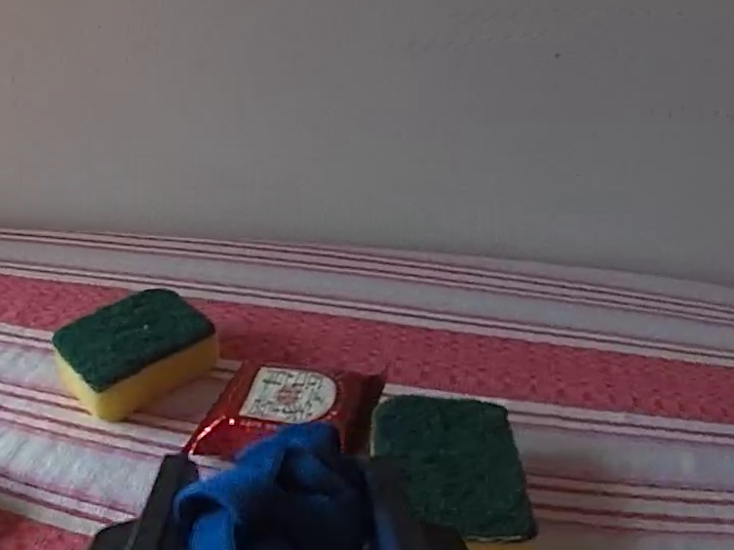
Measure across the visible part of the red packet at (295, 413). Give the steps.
Physical size ≈ 6.4 cm
Edges: (210, 409), (369, 417)
Apparent size = √((369 − 210)² + (417 − 409)²) = 159 px
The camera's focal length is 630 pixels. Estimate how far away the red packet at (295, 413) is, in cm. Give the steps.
Distance from the camera = focal length × physical size ÷ apparent size = 630 × 6.4 ÷ 159 = 25.4 cm
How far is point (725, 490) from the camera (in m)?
0.222
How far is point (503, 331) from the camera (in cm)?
33.2
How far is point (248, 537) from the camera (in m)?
0.089
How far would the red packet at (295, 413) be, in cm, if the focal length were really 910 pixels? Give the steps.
Distance from the camera = focal length × physical size ÷ apparent size = 910 × 6.4 ÷ 159 = 36.6 cm
